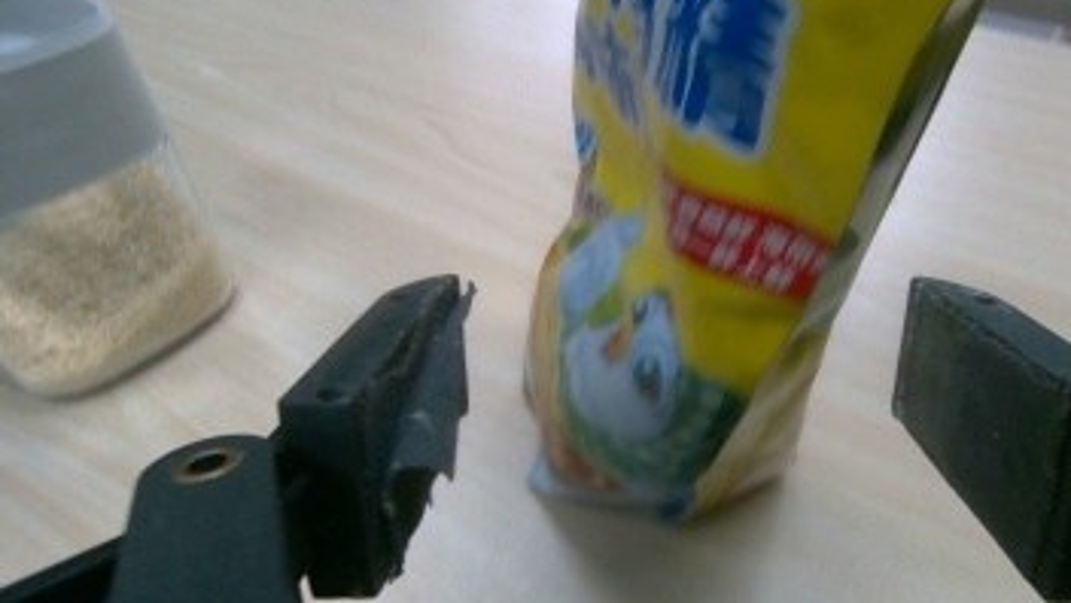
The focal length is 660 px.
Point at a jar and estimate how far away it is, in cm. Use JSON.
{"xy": [80, 193], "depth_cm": 18.3}
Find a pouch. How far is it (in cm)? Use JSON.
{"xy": [737, 193], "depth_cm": 9.6}
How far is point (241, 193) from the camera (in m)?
0.305
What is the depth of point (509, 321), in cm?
24.7
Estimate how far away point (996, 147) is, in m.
0.332
